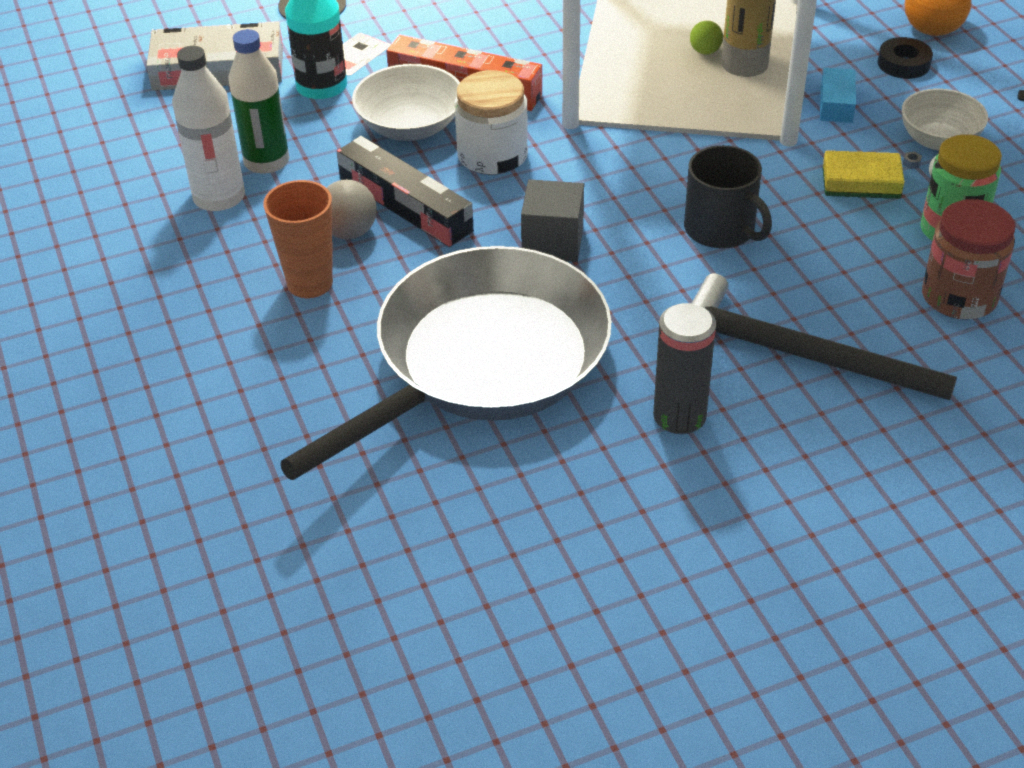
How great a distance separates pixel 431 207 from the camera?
169.3cm

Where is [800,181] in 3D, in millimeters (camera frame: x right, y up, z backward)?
(339, 238, -1781)

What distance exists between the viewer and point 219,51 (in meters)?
1.929

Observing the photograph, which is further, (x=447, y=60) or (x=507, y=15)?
(x=507, y=15)

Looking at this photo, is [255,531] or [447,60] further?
[447,60]

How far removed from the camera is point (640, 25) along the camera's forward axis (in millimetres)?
2009

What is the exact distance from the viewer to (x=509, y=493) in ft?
4.765

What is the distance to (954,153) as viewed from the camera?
1.629 m

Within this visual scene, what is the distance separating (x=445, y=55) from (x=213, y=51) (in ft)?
0.978

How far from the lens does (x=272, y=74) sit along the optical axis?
173.8 cm

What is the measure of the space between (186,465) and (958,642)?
74.1 cm

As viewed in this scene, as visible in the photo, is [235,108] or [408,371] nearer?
[408,371]

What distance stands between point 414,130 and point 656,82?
1.081 ft

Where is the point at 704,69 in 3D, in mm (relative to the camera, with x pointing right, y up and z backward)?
(245, 401, -1934)

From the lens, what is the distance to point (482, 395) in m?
1.539

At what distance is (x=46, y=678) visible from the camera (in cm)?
131.5

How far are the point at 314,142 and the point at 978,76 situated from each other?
841mm
